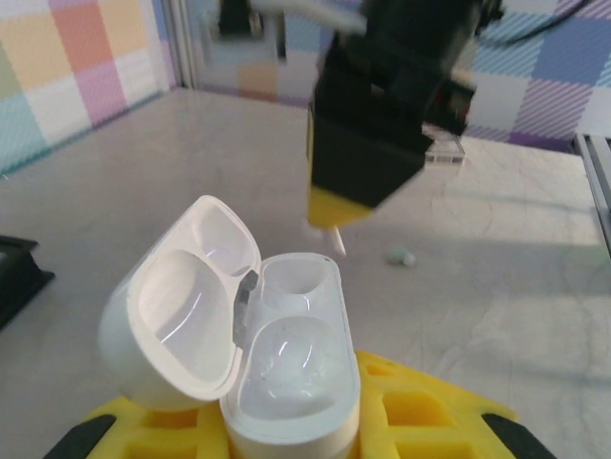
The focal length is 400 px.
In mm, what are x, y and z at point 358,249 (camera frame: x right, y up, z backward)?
(54, -20, -406)

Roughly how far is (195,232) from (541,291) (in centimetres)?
37.3

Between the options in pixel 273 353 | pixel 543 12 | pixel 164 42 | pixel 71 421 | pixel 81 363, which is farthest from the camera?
pixel 164 42

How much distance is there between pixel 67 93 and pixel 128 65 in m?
0.138

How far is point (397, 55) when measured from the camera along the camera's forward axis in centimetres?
15.6

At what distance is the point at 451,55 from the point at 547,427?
0.812 ft

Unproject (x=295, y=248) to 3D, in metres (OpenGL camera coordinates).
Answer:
(-0.010, -0.019, -0.406)

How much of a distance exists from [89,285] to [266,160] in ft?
0.925

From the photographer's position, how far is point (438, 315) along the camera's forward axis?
34.0 cm

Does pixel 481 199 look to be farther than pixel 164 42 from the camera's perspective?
No

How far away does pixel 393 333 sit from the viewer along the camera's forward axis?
1.065 ft

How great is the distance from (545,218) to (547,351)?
0.633 ft

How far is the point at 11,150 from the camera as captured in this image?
1.760ft

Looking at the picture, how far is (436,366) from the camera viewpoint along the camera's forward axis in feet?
0.988

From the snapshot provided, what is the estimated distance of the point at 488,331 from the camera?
1.076ft

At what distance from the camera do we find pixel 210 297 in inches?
2.73

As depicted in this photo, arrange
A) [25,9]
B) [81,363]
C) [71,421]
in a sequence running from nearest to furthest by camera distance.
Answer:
[71,421] < [81,363] < [25,9]

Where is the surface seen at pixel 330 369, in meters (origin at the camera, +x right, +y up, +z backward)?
(0.004, -0.023, -0.065)

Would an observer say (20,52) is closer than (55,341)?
No

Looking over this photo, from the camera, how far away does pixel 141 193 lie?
47.9 cm

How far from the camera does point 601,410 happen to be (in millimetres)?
278

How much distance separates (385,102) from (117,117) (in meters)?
0.652

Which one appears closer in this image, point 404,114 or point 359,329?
point 404,114
